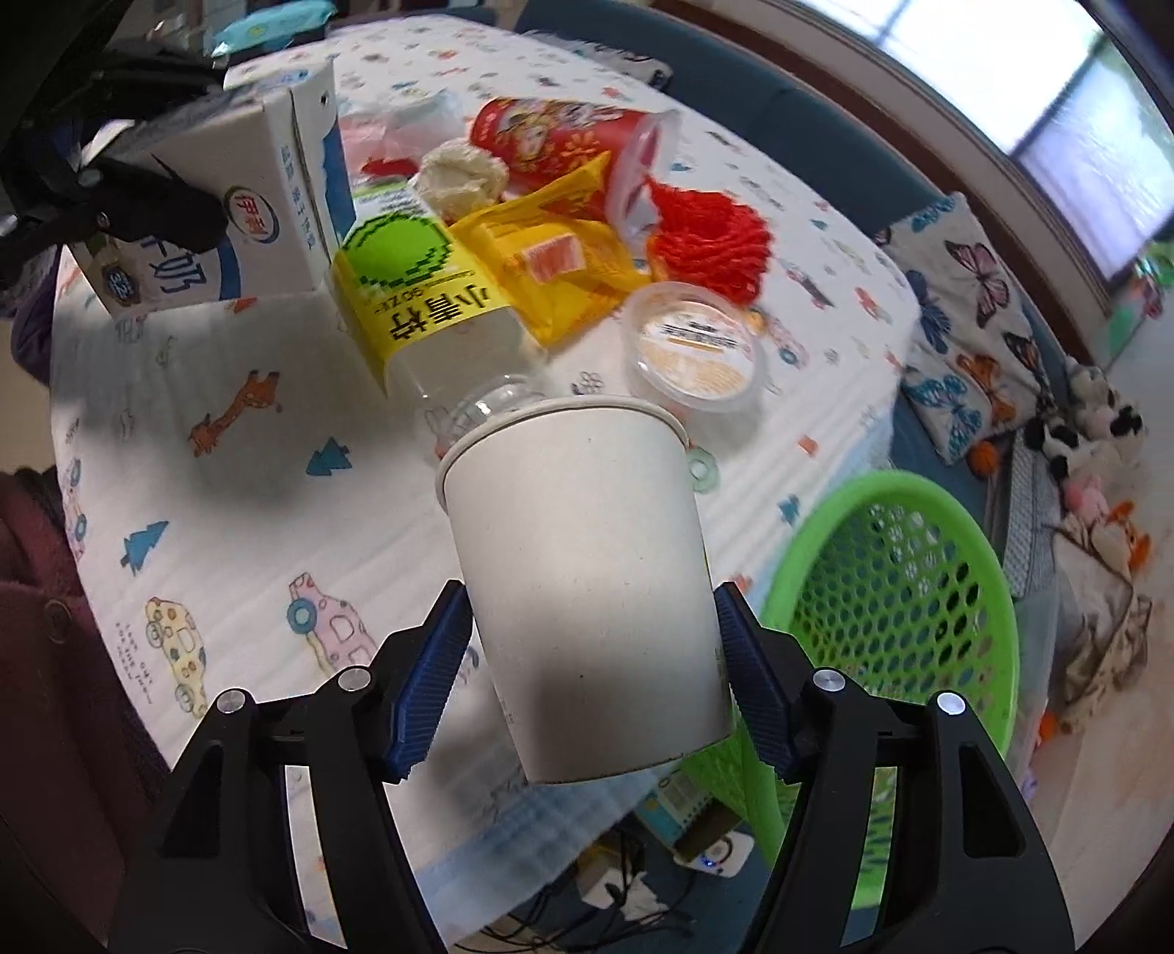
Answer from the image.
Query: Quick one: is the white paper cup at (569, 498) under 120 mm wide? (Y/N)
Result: Y
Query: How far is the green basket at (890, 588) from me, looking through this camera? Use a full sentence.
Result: Along the camera's viewing axis, the green basket at (890, 588) is 31.2 cm out.
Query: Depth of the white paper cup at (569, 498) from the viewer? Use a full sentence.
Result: The range from the camera to the white paper cup at (569, 498) is 9.6 cm.
